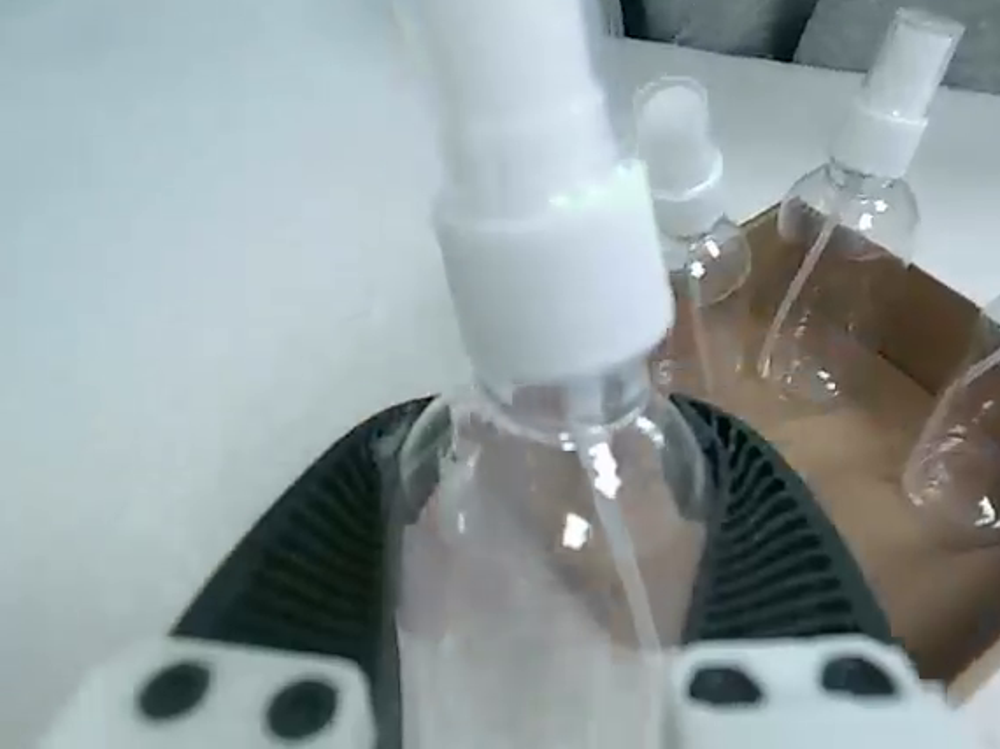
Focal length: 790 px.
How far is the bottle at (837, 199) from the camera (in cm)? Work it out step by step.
True size ≈ 3.9 cm
Opposite edges: (790, 189), (917, 218)
Size in pixels = sqrt((917 - 790)^2 + (218 - 189)^2) = 130 px
Distance = focal length * true size / size in pixels = 790 * 3.9 / 130 = 23.7 cm
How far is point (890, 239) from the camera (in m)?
0.241
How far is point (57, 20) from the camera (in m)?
0.615
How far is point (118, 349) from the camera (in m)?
0.367
